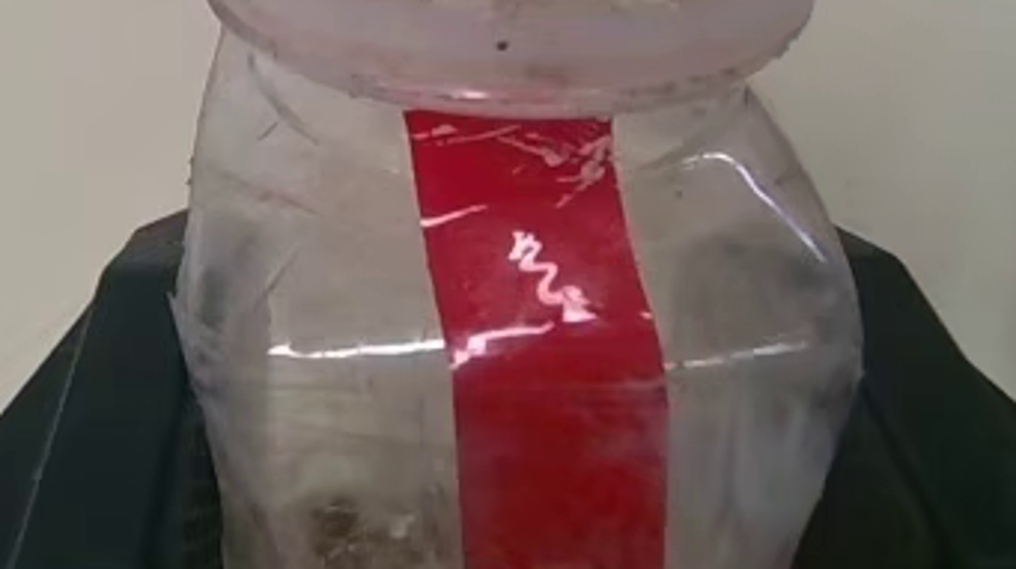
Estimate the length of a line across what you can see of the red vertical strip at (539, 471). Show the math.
Real span ≈ 1.1 cm
Opposite edges: (460, 479), (665, 460)
Span in pixels = √((665 - 460)² + (479 - 460)²) = 206 px
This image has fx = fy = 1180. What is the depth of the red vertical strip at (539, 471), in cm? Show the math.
Depth = focal length · real span / span in pixels = 1180 · 1.1 / 206 = 6.3 cm
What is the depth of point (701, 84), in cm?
6.3
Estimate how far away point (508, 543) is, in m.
0.064
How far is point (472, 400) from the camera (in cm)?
6.0
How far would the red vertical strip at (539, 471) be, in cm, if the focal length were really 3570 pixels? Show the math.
Depth = focal length · real span / span in pixels = 3570 · 1.1 / 206 = 19.1 cm
